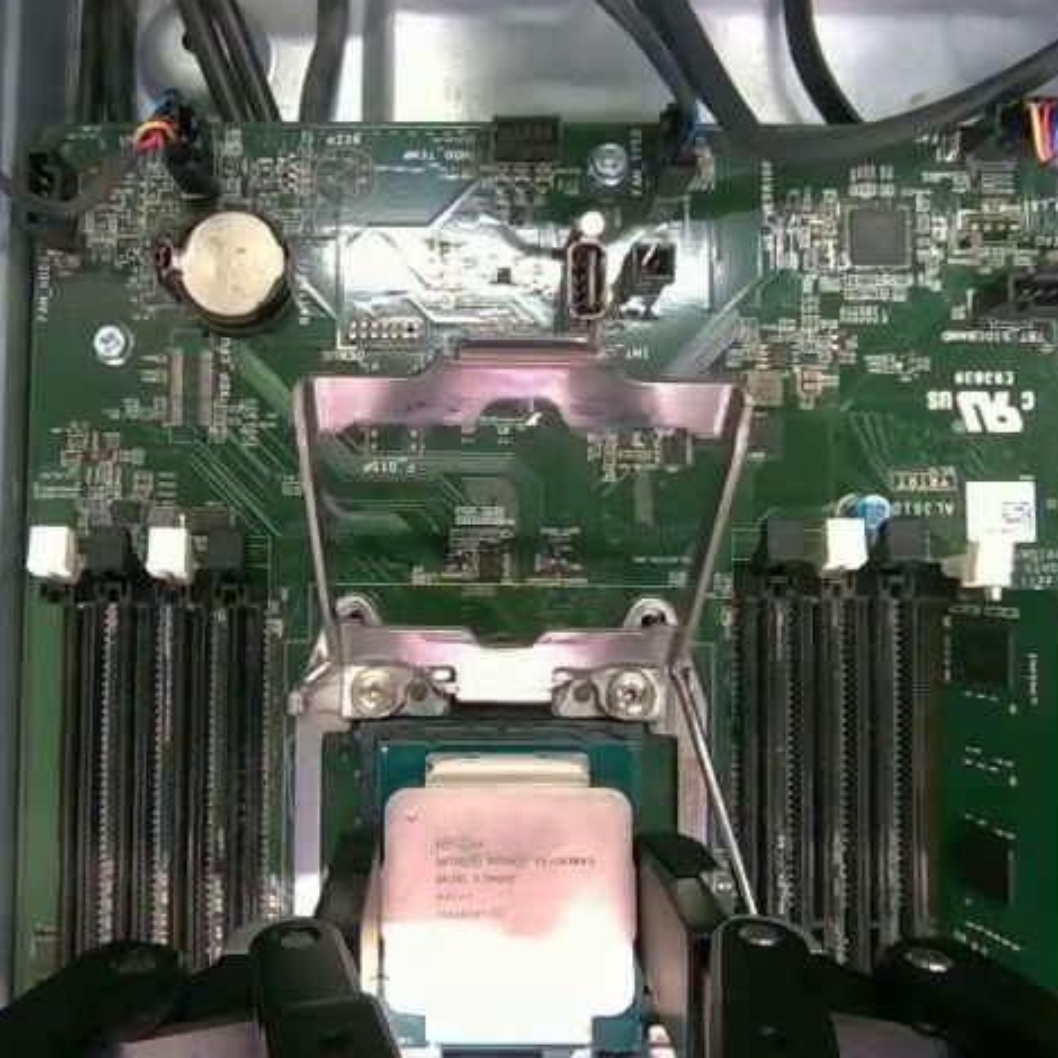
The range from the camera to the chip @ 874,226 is 17 centimetres.
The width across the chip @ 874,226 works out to 1 centimetre.
